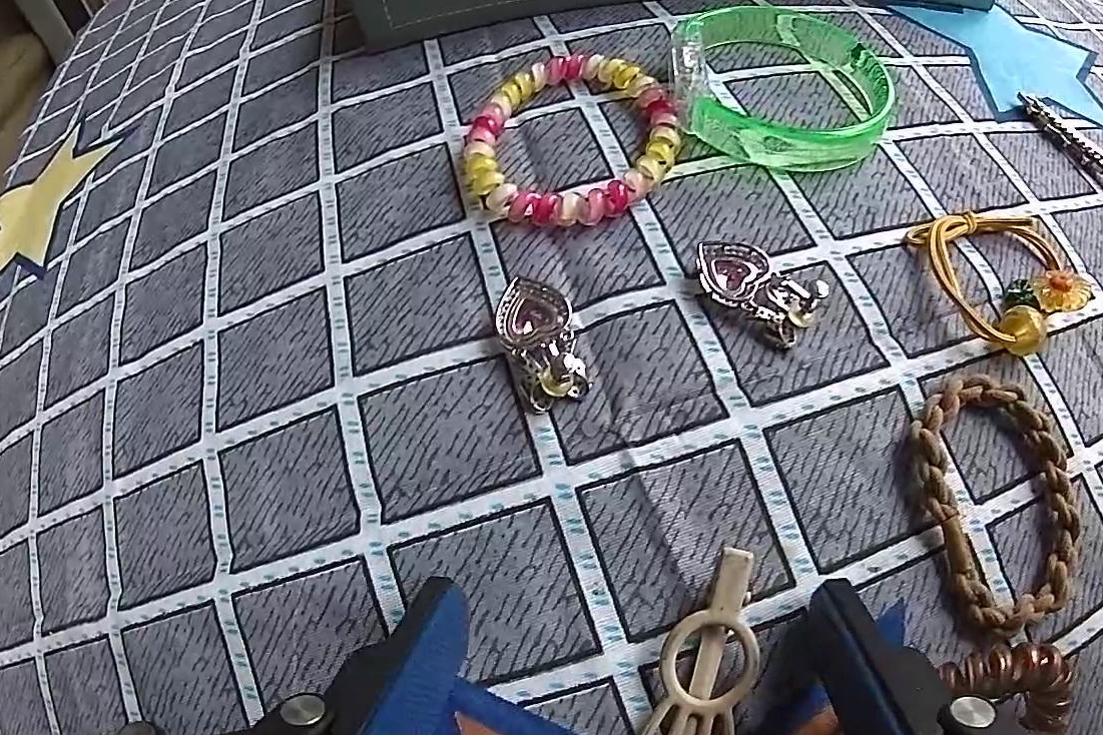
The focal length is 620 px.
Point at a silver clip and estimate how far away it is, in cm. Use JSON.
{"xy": [532, 314], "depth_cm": 14.1}
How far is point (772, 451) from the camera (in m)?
0.132
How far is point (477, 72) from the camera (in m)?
0.182
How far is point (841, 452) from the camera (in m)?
0.133
